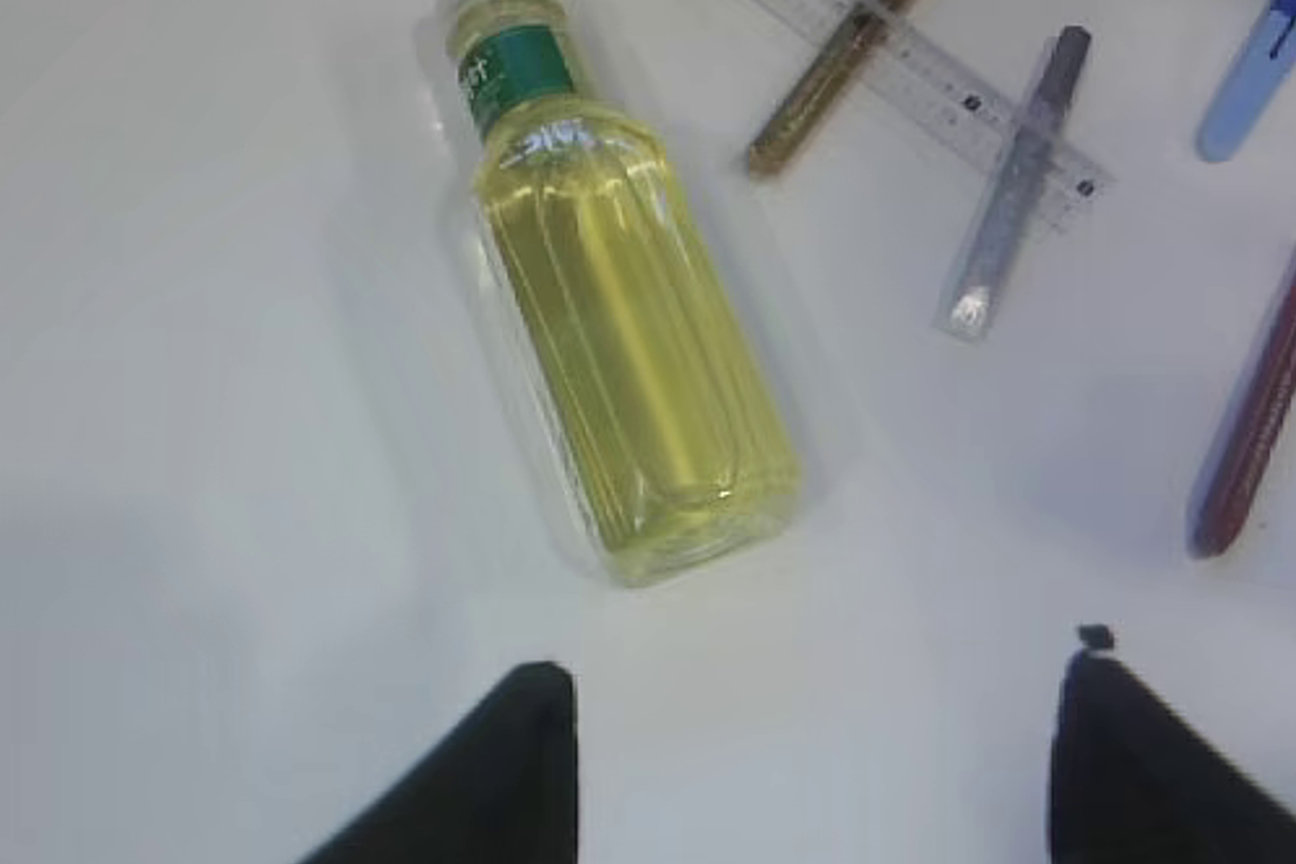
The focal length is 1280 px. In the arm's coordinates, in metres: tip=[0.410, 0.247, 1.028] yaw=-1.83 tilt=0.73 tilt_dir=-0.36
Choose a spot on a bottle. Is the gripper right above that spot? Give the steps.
Bottle: at (672, 438)
Going straight down, the gripper lands at: (720, 845)
Offset right in the image ≈ -0.018 m
Offset up in the image ≈ 0.103 m
Image right, in the arm's axes = (cos(yaw), sin(yaw)) = (cos(-1.83), sin(-1.83)) = (-0.256, -0.967)
Image up, in the arm's axes = (-sin(yaw), cos(yaw)) = (0.967, -0.256)
Move = offset right × image right + offset up × image up = -0.018 × (-0.256, -0.967) + 0.103 × (0.967, -0.256) = (0.104, -0.009) m
Goal = tip + move = (0.410, 0.247) + (0.104, -0.009) = (0.514, 0.238) m
Length of the move = √(0.104² + (-0.009)²) = 0.104 m
Lined up (within 0.02 m)? 0.104 ≥ 0.02, so no
